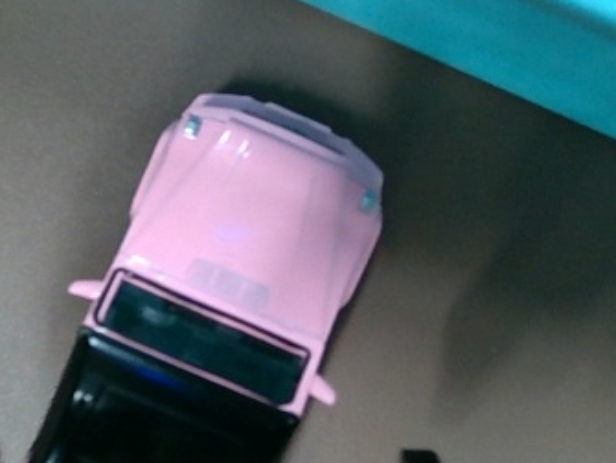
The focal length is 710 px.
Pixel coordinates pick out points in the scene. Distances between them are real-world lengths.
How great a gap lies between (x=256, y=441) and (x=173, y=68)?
0.291ft

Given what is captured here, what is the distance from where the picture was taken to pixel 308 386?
0.455 feet

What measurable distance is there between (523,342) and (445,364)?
0.020 meters

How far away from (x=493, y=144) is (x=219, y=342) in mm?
84

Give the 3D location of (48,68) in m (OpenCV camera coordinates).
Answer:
(-0.063, -0.040, 0.167)

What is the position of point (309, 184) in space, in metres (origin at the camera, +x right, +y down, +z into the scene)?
(0.000, -0.009, 0.142)

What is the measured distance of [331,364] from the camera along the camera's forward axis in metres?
0.180

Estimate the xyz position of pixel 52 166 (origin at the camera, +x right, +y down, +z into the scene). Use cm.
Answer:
(-6.3, -1.6, 17.0)

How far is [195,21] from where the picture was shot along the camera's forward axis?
0.167 meters

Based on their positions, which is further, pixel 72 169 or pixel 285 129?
pixel 72 169

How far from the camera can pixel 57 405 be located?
133 mm

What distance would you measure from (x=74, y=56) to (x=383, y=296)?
0.096 metres

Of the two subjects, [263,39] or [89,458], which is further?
[263,39]

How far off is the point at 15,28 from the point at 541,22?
12.6cm

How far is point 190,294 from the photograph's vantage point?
0.448 feet

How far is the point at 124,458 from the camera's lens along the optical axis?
0.434 ft

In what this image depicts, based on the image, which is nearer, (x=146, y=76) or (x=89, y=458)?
(x=89, y=458)

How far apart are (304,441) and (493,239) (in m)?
0.069

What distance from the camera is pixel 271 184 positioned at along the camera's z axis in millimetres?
141

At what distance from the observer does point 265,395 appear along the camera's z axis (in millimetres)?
136

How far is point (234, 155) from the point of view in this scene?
0.141 meters
